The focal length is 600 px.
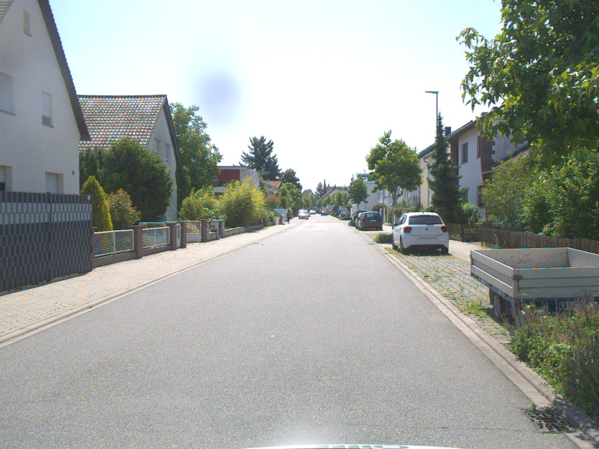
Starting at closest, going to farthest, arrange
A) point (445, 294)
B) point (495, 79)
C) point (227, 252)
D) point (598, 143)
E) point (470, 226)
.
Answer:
1. point (495, 79)
2. point (598, 143)
3. point (445, 294)
4. point (227, 252)
5. point (470, 226)

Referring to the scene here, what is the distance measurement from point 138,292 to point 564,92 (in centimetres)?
923

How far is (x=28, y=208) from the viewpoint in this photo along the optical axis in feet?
41.3

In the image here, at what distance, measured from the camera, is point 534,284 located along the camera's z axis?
7.44 m

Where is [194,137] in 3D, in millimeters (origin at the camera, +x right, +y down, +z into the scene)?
(-8185, -6456, 47732)

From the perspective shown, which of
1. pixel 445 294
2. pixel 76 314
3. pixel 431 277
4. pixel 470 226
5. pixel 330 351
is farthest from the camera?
pixel 470 226

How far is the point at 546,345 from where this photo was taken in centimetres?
609

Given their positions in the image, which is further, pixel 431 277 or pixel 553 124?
pixel 431 277

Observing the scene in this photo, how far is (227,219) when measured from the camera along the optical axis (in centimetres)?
4168

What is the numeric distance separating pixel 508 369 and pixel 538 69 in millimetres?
2959

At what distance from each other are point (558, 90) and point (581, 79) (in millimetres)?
342

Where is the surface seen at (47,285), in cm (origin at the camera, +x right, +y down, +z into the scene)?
(-527, 121, 1292)

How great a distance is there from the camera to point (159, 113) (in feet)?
119

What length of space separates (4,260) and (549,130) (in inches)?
401

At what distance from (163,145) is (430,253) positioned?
22534 millimetres

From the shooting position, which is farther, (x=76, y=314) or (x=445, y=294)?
(x=445, y=294)

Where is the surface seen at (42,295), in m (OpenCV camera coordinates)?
(-4.78, 1.25, 11.51)

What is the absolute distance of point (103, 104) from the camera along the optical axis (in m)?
37.5

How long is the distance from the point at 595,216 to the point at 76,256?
43.1 ft

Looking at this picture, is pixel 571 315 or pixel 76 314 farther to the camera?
pixel 76 314

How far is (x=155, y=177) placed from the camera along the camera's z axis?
101ft

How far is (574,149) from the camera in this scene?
6124mm

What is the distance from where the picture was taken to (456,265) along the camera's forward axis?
1652 cm
